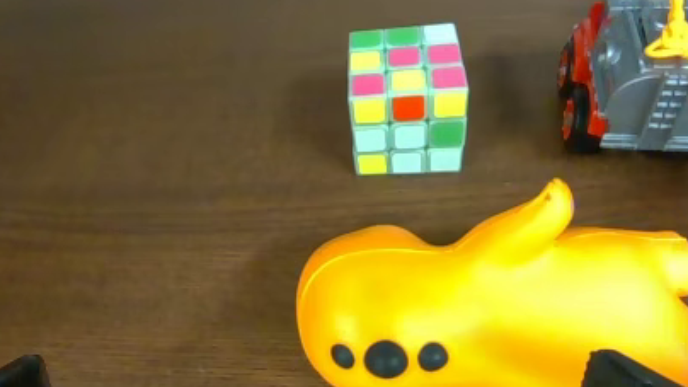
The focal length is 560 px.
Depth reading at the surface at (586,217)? 0.270 m
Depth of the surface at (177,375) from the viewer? 0.238 m
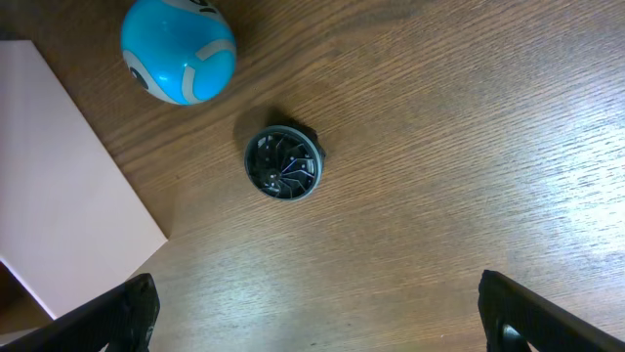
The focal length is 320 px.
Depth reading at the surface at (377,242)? 0.240 m
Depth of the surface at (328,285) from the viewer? 0.269 m
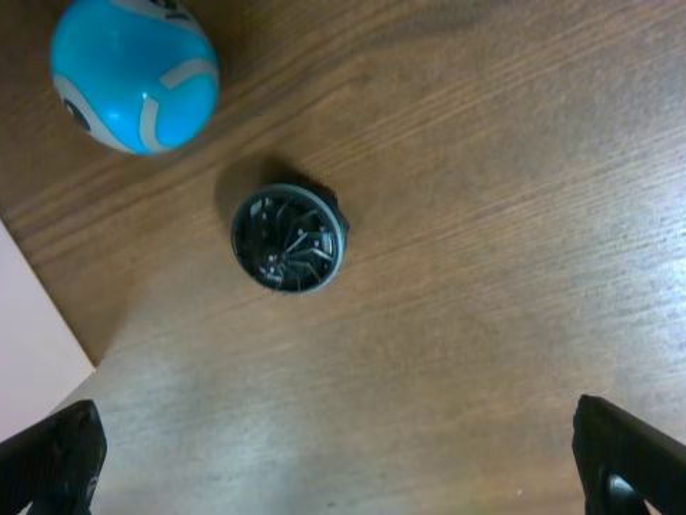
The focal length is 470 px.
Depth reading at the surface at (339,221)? 0.206 m
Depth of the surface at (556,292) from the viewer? 0.214 m
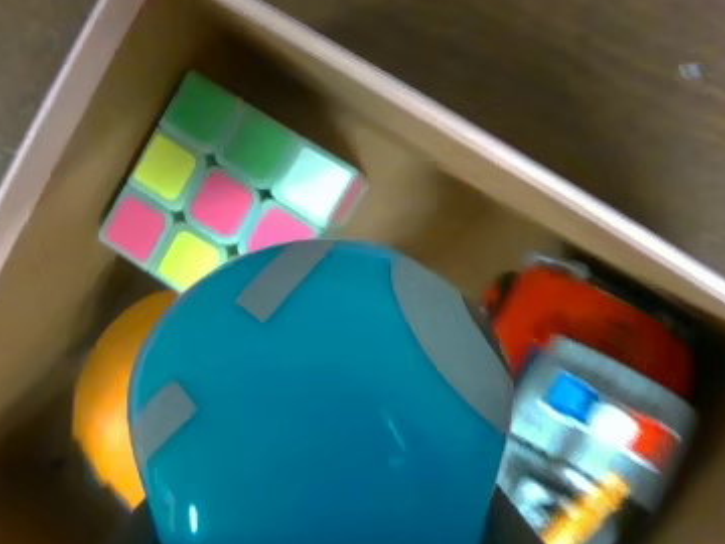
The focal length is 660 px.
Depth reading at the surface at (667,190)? 0.229 m
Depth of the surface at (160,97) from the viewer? 0.171 m
